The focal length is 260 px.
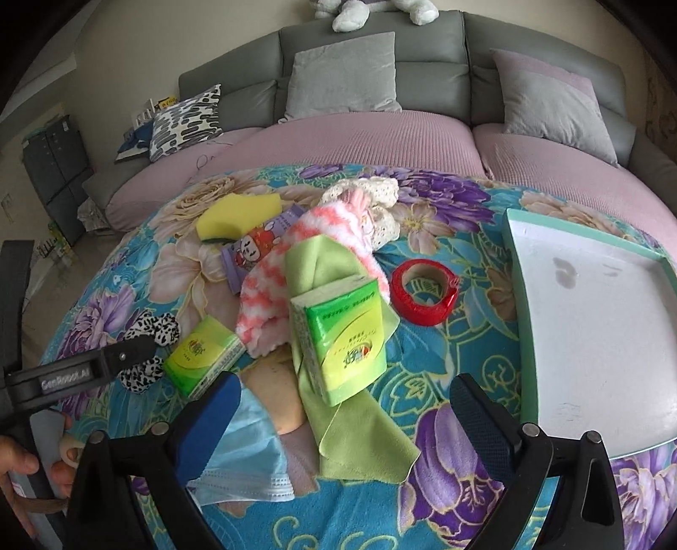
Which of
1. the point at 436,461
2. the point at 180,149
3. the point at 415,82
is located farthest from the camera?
the point at 180,149

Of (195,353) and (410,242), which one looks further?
(410,242)

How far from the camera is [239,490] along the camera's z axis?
0.323ft

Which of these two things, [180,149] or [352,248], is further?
[180,149]

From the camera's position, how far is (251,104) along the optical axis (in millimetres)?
950

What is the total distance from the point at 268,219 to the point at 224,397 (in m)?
0.218

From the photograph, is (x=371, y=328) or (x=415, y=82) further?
(x=415, y=82)

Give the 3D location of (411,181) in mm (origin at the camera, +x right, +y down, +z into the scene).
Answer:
(98, -129, 330)

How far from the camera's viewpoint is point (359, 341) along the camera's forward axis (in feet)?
0.442

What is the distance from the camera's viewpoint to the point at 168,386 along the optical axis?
172 millimetres

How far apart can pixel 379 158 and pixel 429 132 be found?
0.202 m

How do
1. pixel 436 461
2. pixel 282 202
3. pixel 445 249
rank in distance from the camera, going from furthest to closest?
pixel 282 202 → pixel 445 249 → pixel 436 461

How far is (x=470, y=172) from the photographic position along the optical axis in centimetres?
39.6

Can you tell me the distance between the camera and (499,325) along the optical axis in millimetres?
167

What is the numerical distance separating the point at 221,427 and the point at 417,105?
0.958 meters

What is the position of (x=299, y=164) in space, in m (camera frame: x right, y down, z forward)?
(-0.072, -0.207, 0.452)

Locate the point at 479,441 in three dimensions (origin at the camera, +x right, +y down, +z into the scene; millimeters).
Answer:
(51, 59, 70)

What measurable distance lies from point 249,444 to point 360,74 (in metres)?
0.923

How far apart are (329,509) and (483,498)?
0.091m

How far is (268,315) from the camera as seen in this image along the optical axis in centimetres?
18.8

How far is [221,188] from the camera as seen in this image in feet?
1.378

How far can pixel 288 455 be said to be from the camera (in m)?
0.130

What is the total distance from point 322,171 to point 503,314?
0.330 metres
